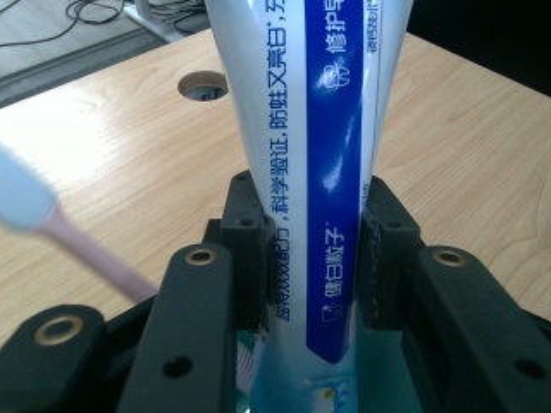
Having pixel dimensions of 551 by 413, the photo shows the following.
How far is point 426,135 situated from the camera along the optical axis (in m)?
0.322

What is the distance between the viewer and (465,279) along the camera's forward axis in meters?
0.068

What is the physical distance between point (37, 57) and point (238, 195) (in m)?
1.667

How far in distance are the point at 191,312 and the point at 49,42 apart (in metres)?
1.773

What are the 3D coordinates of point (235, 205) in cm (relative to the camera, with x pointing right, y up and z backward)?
(-1.0, 0.0, -8.9)

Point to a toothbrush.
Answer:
(26, 207)

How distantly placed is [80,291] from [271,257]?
0.578 ft

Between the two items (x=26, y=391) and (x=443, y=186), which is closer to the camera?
(x=26, y=391)

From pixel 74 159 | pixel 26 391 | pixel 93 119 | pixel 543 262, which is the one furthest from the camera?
pixel 93 119

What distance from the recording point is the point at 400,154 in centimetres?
30.6

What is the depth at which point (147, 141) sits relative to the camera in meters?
0.299

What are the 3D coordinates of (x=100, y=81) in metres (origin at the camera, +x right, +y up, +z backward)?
(-0.162, 0.116, -0.346)

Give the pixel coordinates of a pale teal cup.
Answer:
(381, 379)

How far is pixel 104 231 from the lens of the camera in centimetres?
24.4

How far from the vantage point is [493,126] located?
335 mm

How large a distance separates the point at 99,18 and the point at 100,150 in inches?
64.12

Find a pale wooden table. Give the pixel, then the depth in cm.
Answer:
(484, 147), 31.7 cm

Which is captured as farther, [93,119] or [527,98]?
[527,98]

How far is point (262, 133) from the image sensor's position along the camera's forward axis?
82 mm

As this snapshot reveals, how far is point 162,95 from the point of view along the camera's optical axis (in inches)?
13.30
